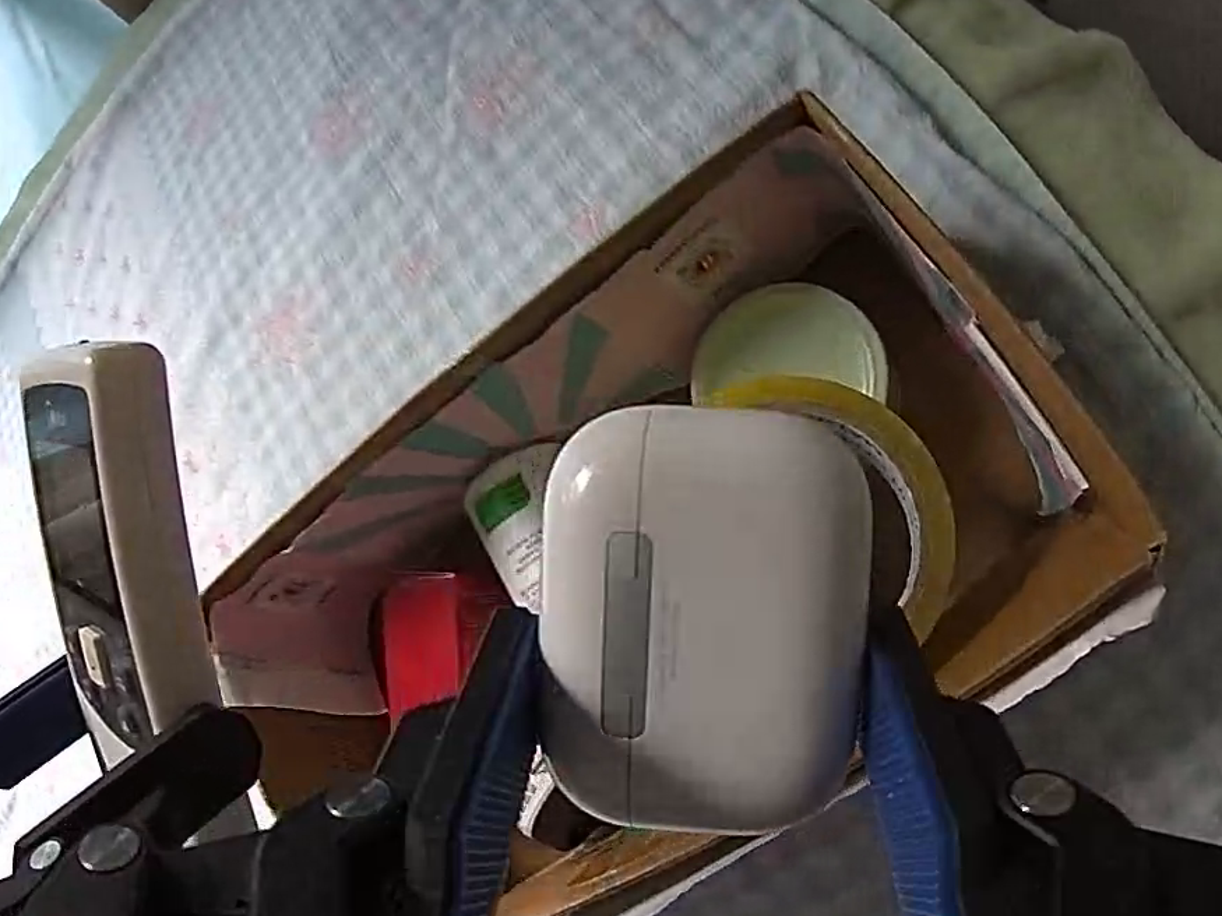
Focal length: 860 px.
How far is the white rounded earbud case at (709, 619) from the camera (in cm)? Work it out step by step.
Real size ≈ 4.1 cm
Edge pixels: (541, 614), (866, 624)
Size in the image = √((866 - 541)² + (624 - 614)²) = 325 px
Depth = focal length · real size / size in the image = 860 · 4.1 / 325 = 10.8 cm
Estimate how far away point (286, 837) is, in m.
0.069
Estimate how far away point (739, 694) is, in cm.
10.2
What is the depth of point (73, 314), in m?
0.534
